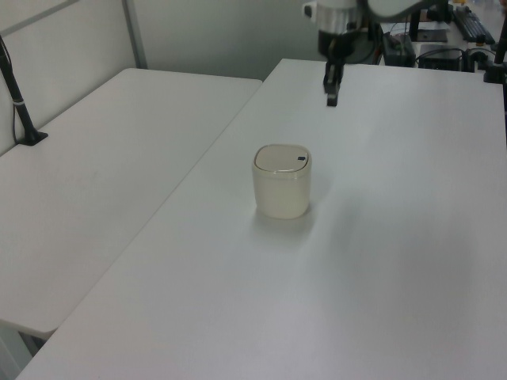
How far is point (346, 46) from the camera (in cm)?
95.1
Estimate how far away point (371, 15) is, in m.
0.81
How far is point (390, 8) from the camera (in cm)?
78.6
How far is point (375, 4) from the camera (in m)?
0.79
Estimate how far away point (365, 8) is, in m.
0.81
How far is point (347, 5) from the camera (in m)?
0.89
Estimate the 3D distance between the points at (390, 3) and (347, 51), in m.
0.18
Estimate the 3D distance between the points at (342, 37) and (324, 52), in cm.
4.9
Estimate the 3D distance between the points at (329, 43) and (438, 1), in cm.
22.6
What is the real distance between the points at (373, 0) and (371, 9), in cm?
1.6
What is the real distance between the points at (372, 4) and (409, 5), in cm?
5.8
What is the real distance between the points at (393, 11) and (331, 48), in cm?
18.1
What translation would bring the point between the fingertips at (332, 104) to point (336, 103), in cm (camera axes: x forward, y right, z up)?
-1.3, 0.7, -0.1
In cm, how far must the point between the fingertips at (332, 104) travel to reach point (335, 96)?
2.8
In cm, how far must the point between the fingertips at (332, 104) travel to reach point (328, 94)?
3.0
